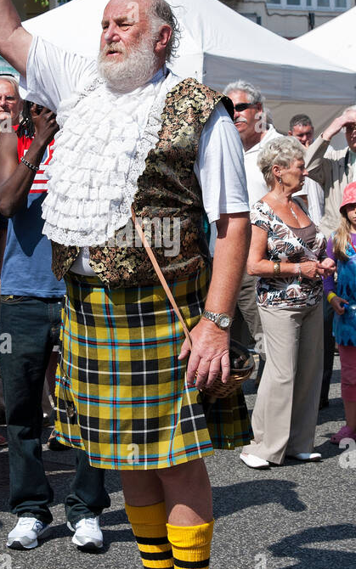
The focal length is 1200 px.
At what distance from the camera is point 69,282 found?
4.00 meters

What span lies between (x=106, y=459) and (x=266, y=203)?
3.46 meters

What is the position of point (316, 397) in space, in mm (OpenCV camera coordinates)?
(813, 662, 7119)

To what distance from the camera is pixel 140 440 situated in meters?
3.87

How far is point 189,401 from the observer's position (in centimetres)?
390

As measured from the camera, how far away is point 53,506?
5.94 metres

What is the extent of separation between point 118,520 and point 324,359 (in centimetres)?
249

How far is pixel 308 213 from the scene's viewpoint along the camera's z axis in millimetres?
7660

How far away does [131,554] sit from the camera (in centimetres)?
516

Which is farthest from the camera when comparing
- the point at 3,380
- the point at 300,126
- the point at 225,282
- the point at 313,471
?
the point at 300,126

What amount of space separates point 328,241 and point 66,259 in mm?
4119

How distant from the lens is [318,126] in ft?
44.2

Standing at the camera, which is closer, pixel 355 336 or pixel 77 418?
pixel 77 418

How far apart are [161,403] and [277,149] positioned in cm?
340

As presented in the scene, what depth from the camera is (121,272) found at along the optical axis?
3.77m

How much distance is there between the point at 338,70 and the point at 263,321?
5.82 metres

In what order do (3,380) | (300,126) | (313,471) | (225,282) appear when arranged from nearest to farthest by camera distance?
(225,282) < (3,380) < (313,471) < (300,126)

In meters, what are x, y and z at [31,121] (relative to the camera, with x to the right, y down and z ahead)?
(-0.62, -0.69, 5.05)

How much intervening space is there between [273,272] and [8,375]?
220cm

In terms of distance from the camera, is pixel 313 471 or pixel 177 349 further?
pixel 313 471

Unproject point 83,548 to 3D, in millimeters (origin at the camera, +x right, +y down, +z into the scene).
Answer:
(-405, 1134, 5171)

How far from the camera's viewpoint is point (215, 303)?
12.4 feet
